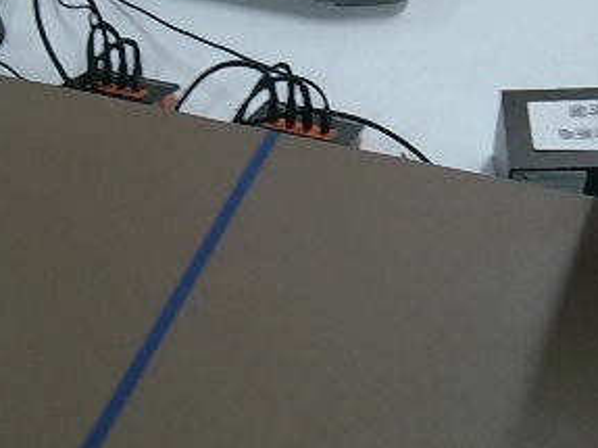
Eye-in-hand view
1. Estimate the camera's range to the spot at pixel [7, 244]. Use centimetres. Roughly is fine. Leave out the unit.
59
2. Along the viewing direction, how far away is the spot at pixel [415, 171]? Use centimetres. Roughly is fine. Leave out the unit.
61
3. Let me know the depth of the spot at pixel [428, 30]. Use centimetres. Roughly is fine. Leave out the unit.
79
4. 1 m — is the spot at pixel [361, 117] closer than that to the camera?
Yes
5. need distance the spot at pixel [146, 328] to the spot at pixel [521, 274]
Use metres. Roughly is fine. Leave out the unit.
0.22
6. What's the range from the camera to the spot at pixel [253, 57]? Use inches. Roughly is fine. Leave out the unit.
31
